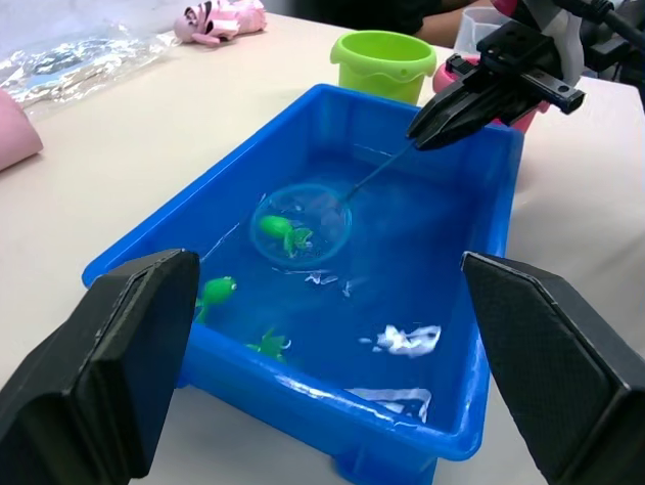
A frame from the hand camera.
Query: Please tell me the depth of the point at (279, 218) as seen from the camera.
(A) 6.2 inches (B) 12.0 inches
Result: B
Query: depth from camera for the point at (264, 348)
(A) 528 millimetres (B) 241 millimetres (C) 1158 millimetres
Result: B
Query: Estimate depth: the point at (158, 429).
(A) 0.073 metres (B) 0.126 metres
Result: A
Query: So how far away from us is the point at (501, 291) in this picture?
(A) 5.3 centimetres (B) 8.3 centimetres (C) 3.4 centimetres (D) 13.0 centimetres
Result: B
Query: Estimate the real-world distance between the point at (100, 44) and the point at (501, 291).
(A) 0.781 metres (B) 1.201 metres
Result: A
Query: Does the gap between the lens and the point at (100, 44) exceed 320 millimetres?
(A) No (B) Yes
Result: B
